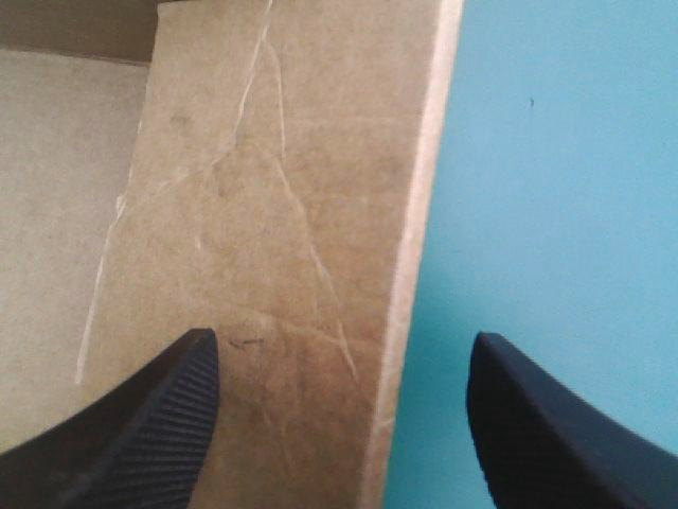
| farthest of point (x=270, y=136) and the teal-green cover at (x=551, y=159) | teal-green cover at (x=551, y=159) |
